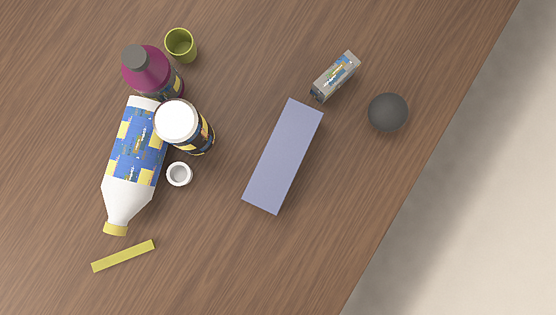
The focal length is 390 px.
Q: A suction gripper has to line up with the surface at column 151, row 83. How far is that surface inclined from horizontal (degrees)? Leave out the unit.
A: 57
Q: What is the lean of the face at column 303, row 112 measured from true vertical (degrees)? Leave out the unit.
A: 90
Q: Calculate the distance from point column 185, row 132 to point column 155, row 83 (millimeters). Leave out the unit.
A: 93
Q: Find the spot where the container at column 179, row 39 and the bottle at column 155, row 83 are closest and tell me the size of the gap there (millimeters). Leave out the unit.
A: 12
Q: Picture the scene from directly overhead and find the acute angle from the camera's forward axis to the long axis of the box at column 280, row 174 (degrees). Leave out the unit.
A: 21
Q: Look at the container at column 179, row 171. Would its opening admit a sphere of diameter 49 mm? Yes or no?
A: no
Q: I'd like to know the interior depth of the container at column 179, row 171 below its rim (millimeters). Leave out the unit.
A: 17
